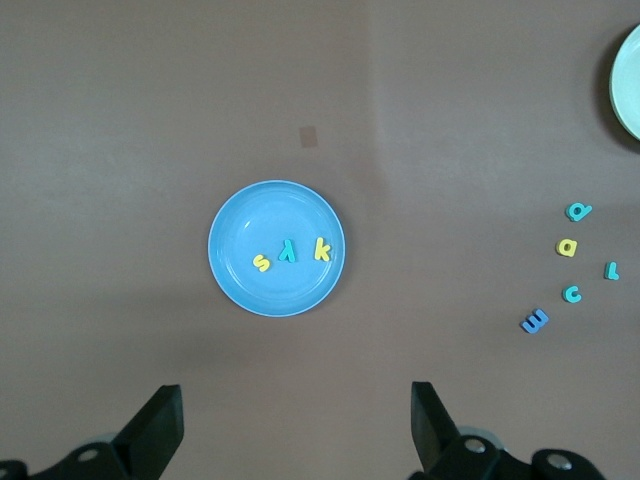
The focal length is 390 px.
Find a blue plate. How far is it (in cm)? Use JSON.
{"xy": [270, 214], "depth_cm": 57.2}
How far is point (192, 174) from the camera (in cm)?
57.4
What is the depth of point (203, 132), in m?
0.569
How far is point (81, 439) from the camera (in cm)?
60.8
